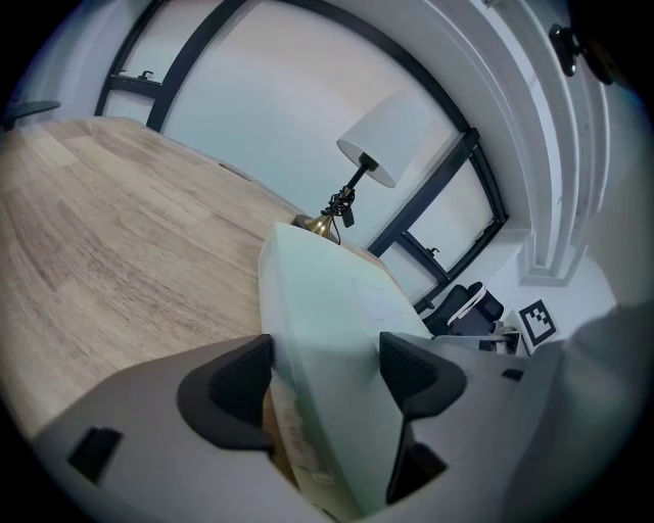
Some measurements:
Q: distance between point x=232, y=171 and point x=391, y=353? Answer in centimetres. A rough figure will do. Don't use digits.
Answer:
fifty-six centimetres
Q: distance between point x=406, y=346 and point x=370, y=367? Answer in centimetres. A rough figure will do. Don't use digits.
Answer:
three centimetres
Q: distance between point x=367, y=232 and point x=424, y=233? Answer in centimetres. A rough figure will do. Don't use digits.
Answer:
forty-four centimetres
Under 200 centimetres from the camera, point x=444, y=314? Yes or no?
Answer:
yes
